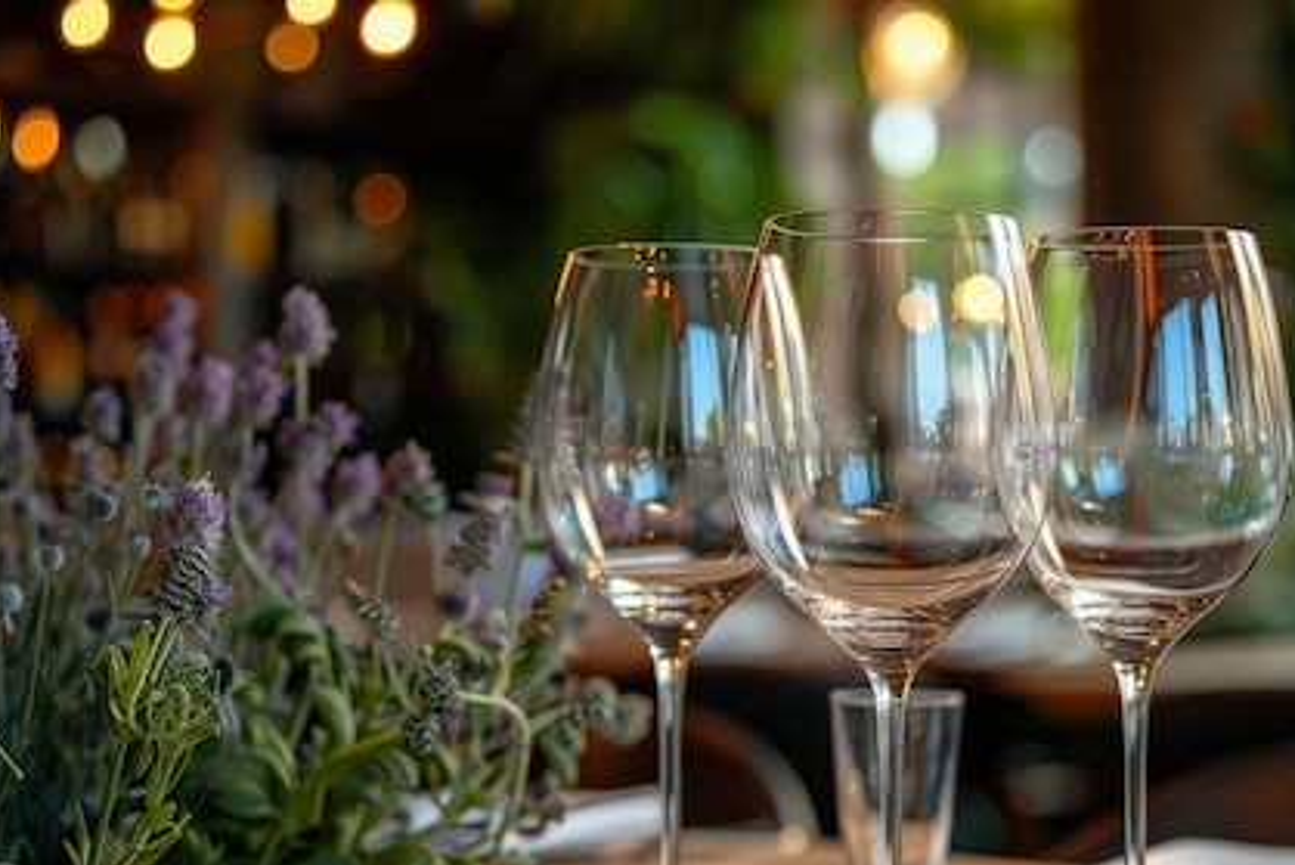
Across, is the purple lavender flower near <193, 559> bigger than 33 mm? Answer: No.
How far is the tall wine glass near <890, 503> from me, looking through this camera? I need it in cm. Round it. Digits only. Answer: 121
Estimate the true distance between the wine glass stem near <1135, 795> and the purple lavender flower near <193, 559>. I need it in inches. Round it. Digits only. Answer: 11
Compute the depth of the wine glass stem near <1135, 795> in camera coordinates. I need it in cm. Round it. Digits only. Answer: 129
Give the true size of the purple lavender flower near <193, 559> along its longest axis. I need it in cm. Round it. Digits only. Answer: 4
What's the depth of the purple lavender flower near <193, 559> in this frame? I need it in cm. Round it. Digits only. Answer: 122
